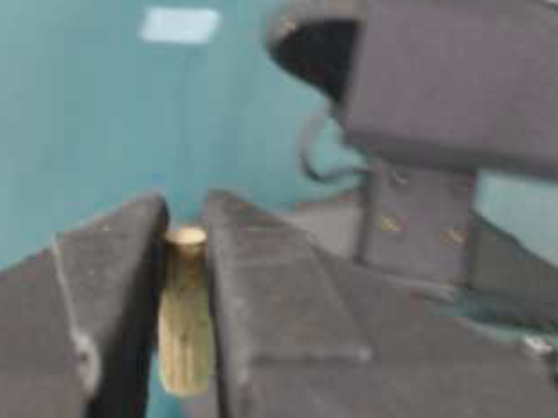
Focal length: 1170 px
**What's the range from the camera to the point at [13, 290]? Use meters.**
0.103 meters

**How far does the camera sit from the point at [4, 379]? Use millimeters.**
82 millimeters

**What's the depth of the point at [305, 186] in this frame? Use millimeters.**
420 millimeters

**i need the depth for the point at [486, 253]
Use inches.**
11.9 inches

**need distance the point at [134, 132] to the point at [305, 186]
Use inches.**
2.6 inches

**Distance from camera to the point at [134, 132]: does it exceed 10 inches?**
yes

